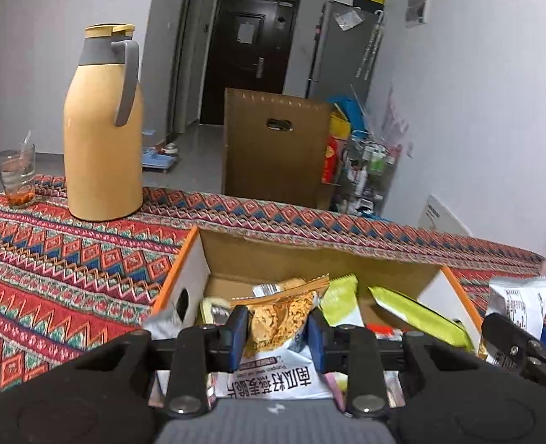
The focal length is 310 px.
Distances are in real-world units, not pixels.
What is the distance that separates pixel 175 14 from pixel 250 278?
3.25 metres

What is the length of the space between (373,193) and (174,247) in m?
1.89

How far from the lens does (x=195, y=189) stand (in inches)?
96.04

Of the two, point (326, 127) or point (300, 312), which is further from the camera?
point (326, 127)

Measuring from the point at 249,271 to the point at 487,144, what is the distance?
46.85 inches

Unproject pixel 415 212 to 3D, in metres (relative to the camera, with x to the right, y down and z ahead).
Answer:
(0.800, -0.061, 1.634)

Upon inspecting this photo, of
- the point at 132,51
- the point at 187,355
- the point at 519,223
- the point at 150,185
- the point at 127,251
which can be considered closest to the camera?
the point at 187,355

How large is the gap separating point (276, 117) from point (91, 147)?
2.525 ft

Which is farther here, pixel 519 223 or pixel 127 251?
pixel 519 223

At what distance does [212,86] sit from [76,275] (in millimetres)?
4579

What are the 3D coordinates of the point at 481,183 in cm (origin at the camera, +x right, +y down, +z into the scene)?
(85.2, -16.7, 107.6)

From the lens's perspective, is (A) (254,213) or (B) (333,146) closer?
(A) (254,213)

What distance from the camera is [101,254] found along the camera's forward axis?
388 mm

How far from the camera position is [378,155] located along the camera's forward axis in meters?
1.84

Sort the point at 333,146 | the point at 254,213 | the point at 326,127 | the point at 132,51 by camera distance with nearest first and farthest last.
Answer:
the point at 132,51 → the point at 254,213 → the point at 326,127 → the point at 333,146

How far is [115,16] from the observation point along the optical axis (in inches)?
77.93

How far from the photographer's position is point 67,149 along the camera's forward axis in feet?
1.35

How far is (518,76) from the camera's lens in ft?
2.69

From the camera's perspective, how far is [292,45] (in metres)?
4.07

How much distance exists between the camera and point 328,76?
8.810 ft

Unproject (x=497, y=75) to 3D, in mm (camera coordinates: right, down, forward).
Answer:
(931, -626, 955)

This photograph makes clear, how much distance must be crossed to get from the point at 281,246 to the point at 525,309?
27.2 centimetres

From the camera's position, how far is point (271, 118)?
1066 mm
